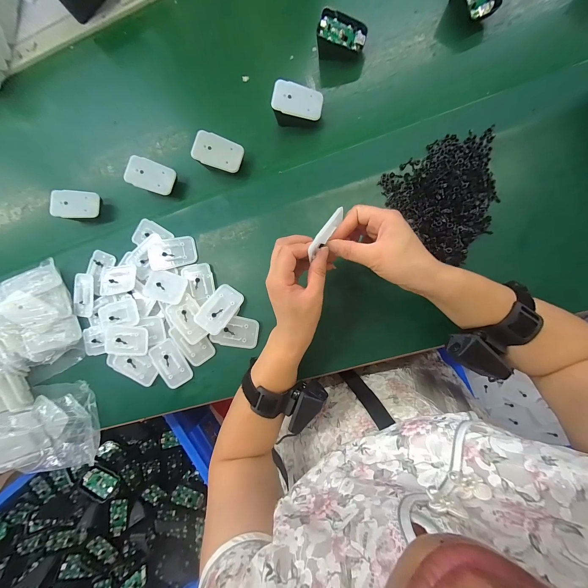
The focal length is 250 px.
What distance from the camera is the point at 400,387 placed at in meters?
0.358

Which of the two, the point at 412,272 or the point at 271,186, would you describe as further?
the point at 271,186

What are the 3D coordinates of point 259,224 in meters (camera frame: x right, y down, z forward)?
(-0.051, -0.103, 0.369)

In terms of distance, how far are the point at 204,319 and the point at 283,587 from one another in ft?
0.886

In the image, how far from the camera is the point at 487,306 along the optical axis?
9.61 inches

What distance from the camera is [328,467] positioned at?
0.258 meters

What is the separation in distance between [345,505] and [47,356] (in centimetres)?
42.9

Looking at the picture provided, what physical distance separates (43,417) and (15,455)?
0.215 feet

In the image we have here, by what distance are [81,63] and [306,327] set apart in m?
0.677

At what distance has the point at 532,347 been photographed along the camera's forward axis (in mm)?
269

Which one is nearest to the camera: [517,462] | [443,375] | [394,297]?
[517,462]

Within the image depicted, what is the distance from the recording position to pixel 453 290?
9.57 inches

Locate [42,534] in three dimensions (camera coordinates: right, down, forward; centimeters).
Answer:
(-48.6, 46.5, 48.0)

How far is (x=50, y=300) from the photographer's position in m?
0.381

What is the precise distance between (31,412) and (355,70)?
690mm

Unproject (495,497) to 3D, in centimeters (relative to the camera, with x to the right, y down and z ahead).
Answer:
(14.4, 14.5, 17.6)

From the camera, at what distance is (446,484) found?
19.9 cm

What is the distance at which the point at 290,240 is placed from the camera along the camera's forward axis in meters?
0.265

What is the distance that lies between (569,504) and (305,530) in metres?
0.173

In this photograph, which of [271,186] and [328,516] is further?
[271,186]

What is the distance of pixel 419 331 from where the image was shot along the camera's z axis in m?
0.317

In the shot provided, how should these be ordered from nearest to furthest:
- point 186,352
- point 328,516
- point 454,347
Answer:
point 328,516 → point 454,347 → point 186,352

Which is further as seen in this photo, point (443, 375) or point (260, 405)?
point (443, 375)
